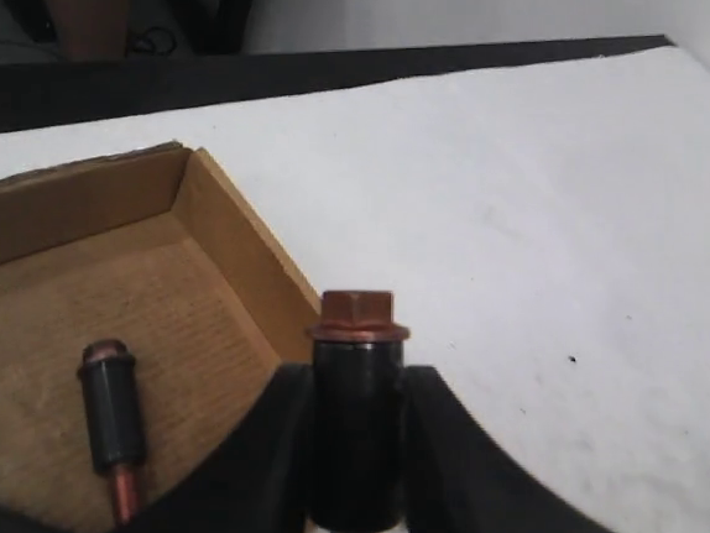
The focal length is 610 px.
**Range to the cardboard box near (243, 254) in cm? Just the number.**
25.0

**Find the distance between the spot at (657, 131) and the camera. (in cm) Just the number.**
50.0

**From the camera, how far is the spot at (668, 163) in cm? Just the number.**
47.4

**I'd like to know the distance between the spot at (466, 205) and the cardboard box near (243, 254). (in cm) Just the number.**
16.0

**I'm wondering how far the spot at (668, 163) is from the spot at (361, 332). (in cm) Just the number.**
44.6

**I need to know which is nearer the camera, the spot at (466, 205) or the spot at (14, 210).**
spot at (14, 210)

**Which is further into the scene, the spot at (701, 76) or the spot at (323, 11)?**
spot at (323, 11)

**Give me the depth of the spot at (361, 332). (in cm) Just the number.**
11.0

